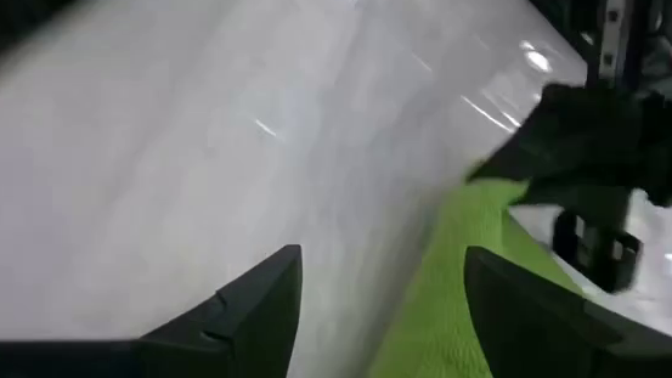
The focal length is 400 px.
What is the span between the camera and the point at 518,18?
1.607 feet

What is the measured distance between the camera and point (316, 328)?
5.91 inches

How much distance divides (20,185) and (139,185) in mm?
31

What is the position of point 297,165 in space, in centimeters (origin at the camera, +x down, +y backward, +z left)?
(-1.0, -17.8, 1.7)

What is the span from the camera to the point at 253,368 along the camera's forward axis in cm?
6.7

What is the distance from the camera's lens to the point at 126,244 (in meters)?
0.124

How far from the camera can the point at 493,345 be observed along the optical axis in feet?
0.277

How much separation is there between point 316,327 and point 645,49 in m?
0.196

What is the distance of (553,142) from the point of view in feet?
0.652

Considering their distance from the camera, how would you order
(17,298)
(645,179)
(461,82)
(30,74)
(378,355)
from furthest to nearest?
(461,82) > (645,179) > (378,355) > (30,74) > (17,298)

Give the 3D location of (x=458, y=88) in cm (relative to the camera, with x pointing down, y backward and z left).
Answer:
(-8.0, -30.9, -9.7)

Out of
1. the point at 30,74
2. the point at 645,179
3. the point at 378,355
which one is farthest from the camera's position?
the point at 645,179

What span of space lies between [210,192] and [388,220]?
0.090 metres

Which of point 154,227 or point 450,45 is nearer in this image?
point 154,227

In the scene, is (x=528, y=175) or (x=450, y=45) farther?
(x=450, y=45)

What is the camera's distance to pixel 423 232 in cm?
21.1

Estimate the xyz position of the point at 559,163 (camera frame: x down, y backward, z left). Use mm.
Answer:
(-13, -198, -115)

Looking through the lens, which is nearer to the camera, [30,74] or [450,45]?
[30,74]

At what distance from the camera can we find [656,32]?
176 millimetres

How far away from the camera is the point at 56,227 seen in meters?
0.115

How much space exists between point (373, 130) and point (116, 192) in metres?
0.136

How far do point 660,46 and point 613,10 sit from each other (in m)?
0.028

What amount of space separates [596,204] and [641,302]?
0.715ft
